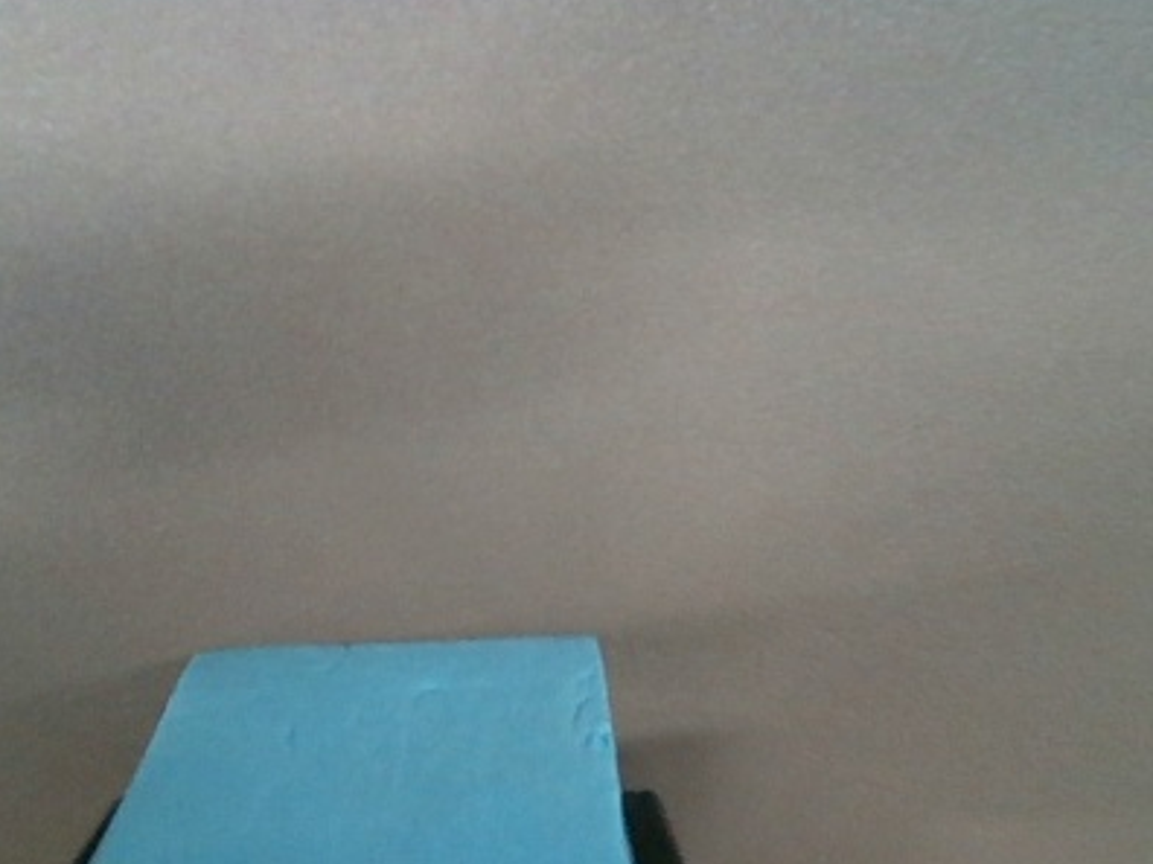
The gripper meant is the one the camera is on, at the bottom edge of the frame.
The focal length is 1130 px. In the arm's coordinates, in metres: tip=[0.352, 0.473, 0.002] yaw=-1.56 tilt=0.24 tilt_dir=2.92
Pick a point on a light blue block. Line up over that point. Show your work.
Light blue block: at (356, 816)
Spot straight below the gripper: (395, 796)
Gap right in the picture ≈ 0.000 m
Gap up in the picture ≈ 0.026 m
Picture right, in the arm's axes = (cos(yaw), sin(yaw)) = (cos(-1.56), sin(-1.56)) = (0.011, -1.000)
Picture up, in the arm's axes = (-sin(yaw), cos(yaw)) = (1.000, 0.011)
Move = gap right · picture right + gap up · picture up = 0.000 · (0.011, -1.000) + 0.026 · (1.000, 0.011) = (0.026, 0.000) m
Goal = tip + move = (0.352, 0.473) + (0.026, 0.000) = (0.378, 0.473) m
Distance to move = √(0.026² + 0.000²) = 0.026 m
Lined up to begin with (within 0.02 m)? 0.026 ≥ 0.02, so no
